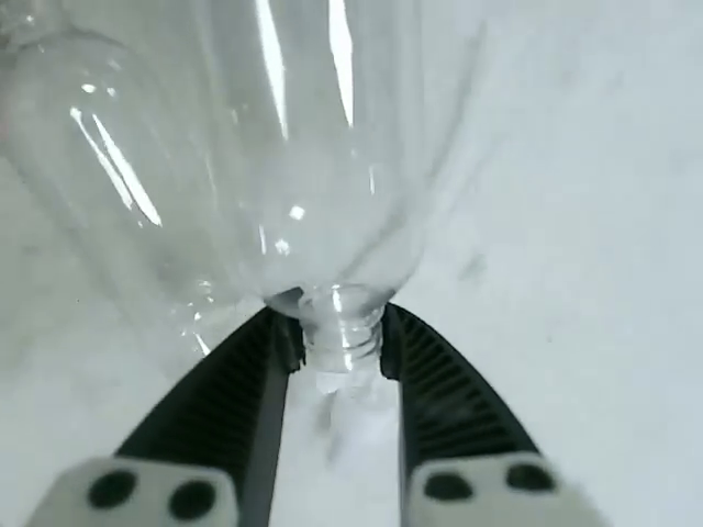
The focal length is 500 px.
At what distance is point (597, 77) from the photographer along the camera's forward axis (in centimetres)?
15.2

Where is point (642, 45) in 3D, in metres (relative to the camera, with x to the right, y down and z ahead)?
(0.088, -0.063, 0.149)

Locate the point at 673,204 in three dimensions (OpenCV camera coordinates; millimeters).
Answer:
(112, -18, 171)

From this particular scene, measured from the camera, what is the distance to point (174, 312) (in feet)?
0.580

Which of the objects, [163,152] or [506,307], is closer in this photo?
[163,152]

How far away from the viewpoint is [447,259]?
0.174 m

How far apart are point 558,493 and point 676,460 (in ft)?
0.645

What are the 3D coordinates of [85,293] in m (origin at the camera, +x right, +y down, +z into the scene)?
(-0.089, 0.013, 0.172)

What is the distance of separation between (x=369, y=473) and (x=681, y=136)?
17.2cm

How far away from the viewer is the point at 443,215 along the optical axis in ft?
0.548

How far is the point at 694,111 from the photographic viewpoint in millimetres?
158

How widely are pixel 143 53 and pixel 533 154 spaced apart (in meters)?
0.121

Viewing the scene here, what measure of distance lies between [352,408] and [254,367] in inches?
3.85

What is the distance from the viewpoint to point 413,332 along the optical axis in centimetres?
12.2

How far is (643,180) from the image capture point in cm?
16.6

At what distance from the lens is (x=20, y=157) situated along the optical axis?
0.152m

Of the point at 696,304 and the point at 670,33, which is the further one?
the point at 696,304

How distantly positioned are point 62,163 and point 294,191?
71 mm

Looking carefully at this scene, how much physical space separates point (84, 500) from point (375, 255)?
11.3 centimetres

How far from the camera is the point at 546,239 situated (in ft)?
0.568

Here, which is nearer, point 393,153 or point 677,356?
point 393,153
